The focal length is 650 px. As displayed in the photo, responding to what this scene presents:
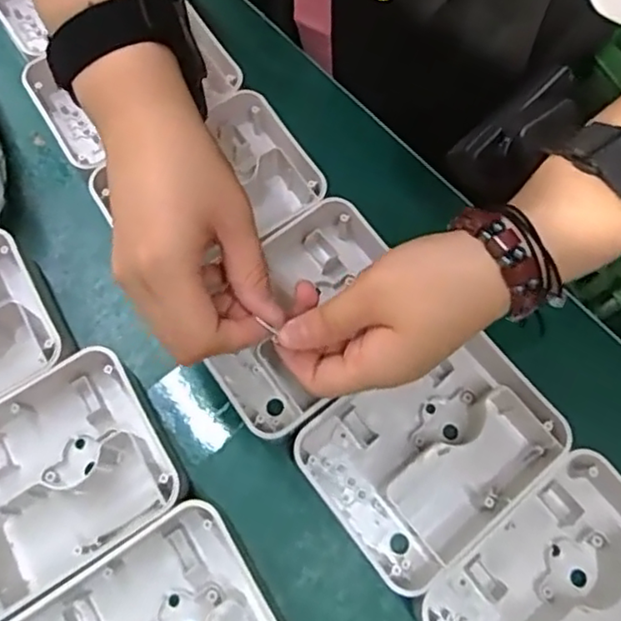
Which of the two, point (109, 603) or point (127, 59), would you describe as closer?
point (127, 59)

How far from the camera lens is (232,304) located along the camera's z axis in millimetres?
302

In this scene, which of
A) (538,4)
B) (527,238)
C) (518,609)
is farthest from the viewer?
(518,609)

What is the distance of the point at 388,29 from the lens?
0.377 meters

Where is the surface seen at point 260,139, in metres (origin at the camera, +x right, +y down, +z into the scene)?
(-0.035, -0.122, 0.444)

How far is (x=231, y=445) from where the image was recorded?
39.5cm

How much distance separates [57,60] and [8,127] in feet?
0.621

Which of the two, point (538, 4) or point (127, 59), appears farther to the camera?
point (538, 4)

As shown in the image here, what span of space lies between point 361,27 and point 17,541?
0.359 meters

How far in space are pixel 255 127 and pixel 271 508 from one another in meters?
0.246

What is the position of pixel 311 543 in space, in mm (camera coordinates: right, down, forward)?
(0, 128, 383)

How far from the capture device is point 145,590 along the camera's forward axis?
1.198 ft

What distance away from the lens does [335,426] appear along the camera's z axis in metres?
0.393

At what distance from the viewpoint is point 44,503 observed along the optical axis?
379mm

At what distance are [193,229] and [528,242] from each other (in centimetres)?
13.6

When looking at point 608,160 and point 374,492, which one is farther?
point 374,492

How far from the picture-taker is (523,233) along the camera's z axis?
0.263m

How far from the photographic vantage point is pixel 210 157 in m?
0.271

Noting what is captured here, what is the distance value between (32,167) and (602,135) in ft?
1.186

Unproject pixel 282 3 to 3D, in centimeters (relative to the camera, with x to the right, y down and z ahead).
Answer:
(-1.9, -21.7, 43.3)

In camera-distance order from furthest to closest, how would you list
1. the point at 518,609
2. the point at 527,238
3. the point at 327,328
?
1. the point at 518,609
2. the point at 327,328
3. the point at 527,238

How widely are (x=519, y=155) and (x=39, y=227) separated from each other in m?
0.312

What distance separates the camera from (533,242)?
26.2cm
